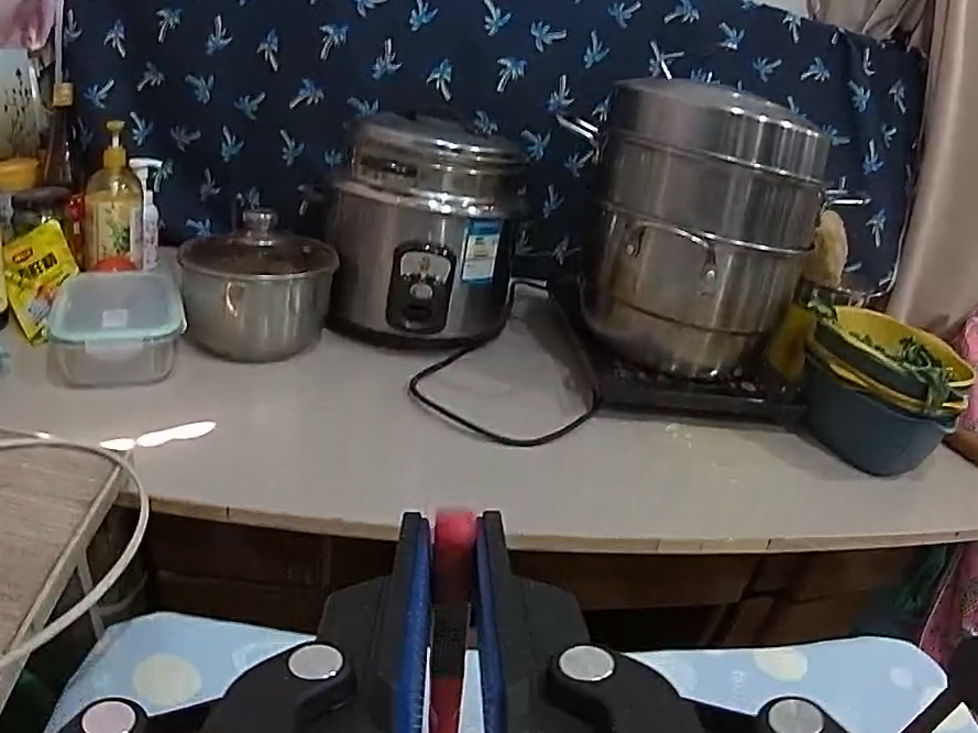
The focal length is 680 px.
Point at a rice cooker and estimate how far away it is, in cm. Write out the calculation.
Pixel: (427, 194)
Opposite edges: (328, 222), (514, 238)
Size in pixels = sqrt((514 - 328)**2 + (238 - 222)**2) = 187 px
Physical size ~ 22.3 cm
Distance = focal length * physical size / size in pixels = 680 * 22.3 / 187 = 81.1 cm
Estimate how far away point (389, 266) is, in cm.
76.1
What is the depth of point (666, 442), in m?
0.699
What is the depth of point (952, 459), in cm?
74.9
